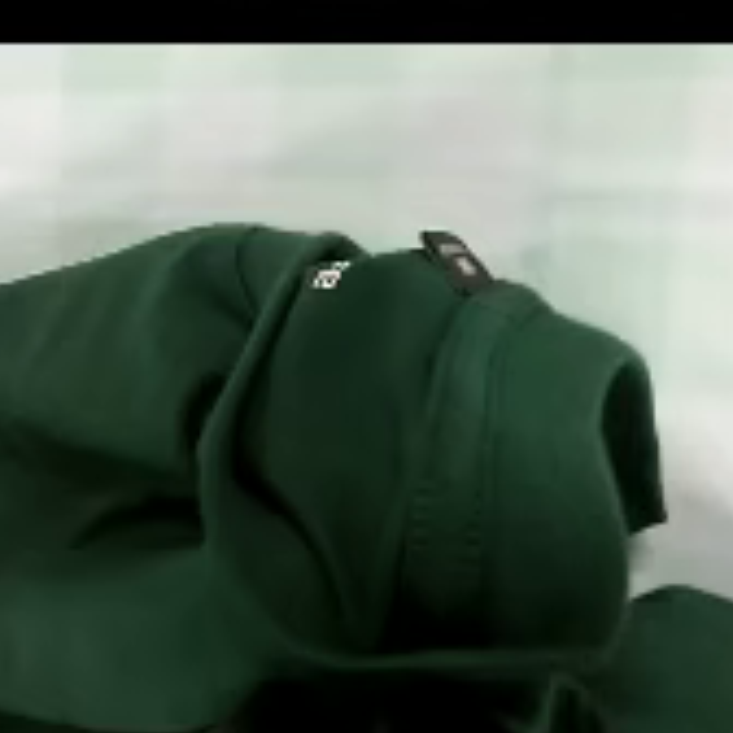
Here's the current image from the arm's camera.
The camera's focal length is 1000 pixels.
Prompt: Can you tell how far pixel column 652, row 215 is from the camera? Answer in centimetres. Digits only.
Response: 27.0

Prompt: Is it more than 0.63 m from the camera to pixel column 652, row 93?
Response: No.

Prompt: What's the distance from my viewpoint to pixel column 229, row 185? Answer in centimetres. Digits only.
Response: 32.1

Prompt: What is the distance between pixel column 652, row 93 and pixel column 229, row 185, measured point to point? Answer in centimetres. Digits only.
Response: 12.9

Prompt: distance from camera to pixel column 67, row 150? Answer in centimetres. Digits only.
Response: 34.6

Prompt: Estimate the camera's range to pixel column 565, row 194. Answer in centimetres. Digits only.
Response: 28.0

